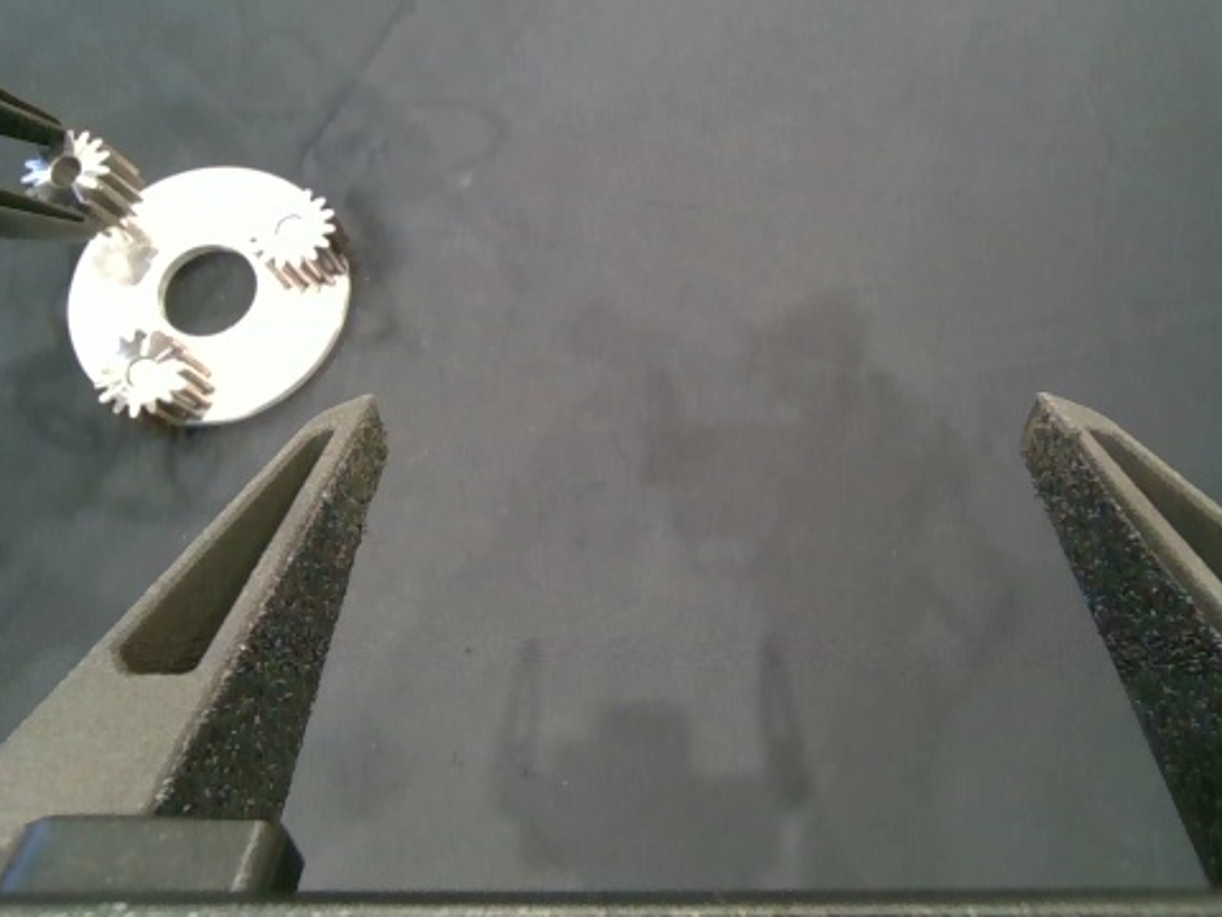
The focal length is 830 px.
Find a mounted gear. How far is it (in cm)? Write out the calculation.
Pixel: (82, 177)
Endpoints: (75, 206), (104, 140)
Size in the image = √((104 - 75)² + (206 - 140)²) = 72 px
Real size ≈ 3.2 cm
Depth = focal length × real size / size in the image = 830 × 3.2 / 72 = 36.9 cm
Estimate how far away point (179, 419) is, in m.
0.399
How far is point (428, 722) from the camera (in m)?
0.364
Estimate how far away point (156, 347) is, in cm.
40.6
